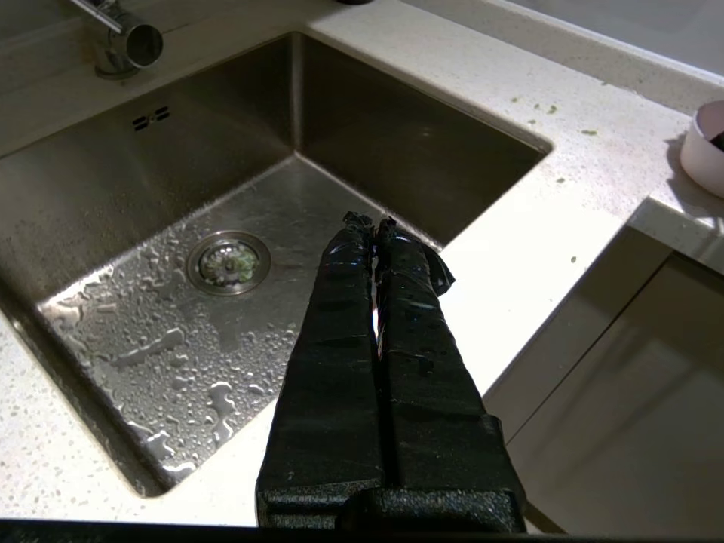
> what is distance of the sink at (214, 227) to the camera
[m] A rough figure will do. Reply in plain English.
Its depth is about 0.70 metres.
